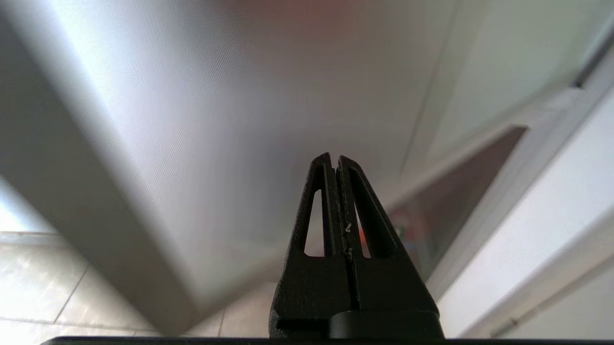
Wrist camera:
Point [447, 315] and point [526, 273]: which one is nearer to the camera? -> point [526, 273]
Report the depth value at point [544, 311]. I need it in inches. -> 22.7
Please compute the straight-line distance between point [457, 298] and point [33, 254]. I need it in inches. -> 64.0
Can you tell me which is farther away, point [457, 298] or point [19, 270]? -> point [19, 270]
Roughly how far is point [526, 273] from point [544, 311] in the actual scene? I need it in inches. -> 2.9
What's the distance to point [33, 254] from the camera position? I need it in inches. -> 50.8
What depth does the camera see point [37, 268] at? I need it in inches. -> 49.2
